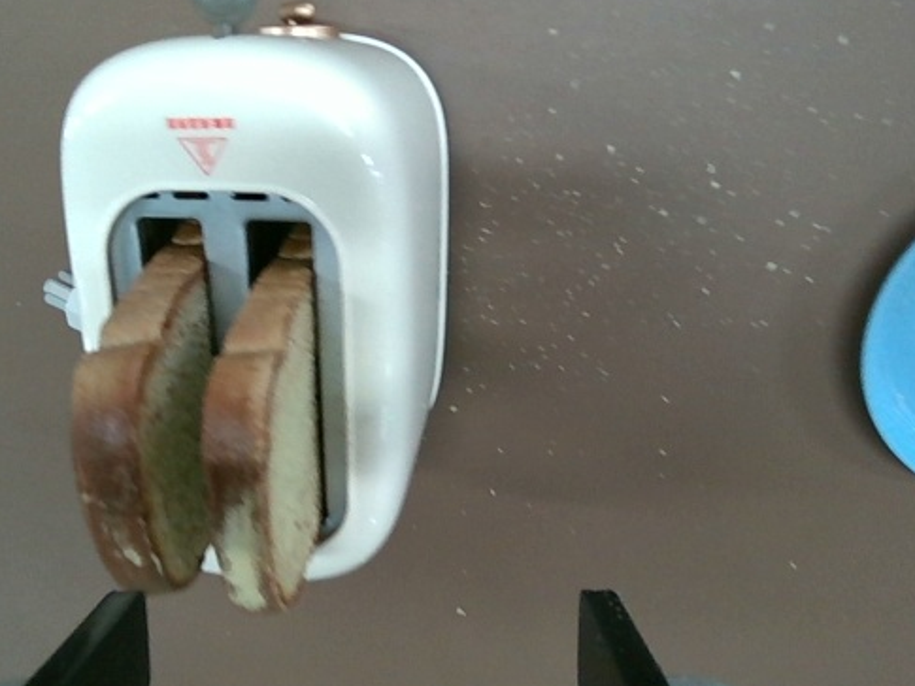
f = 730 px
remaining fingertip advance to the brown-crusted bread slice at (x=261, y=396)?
Approx. 4.9 cm.
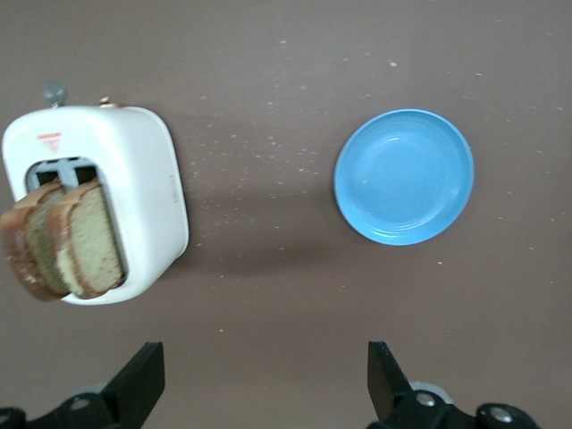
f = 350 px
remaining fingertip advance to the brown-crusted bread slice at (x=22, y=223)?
Approx. 14.2 cm.
